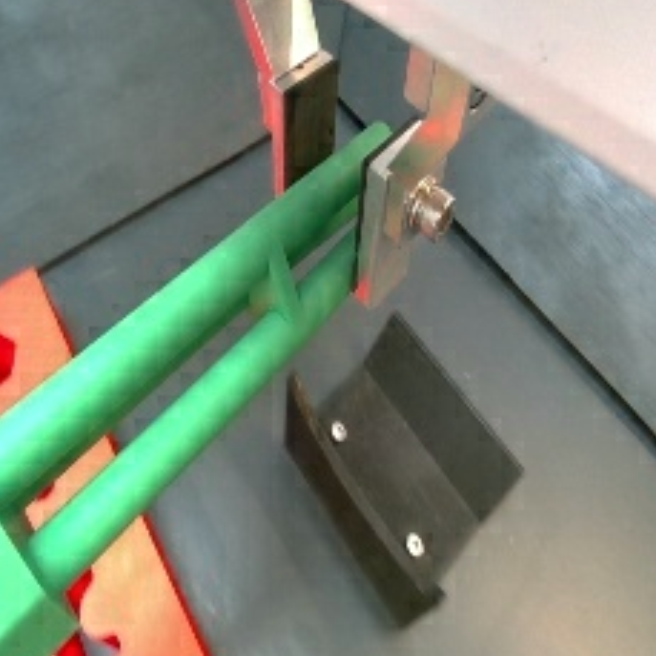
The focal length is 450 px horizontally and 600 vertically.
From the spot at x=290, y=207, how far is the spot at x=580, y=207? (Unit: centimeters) 32.7 cm.
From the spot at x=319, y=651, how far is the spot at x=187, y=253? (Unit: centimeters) 25.5 cm.
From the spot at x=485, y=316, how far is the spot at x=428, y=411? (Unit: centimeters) 10.6 cm.
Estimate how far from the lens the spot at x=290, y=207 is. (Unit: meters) 0.136 m.
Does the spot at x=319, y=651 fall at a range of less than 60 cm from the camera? Yep.
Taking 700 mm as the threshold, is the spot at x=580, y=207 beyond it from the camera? Nope.
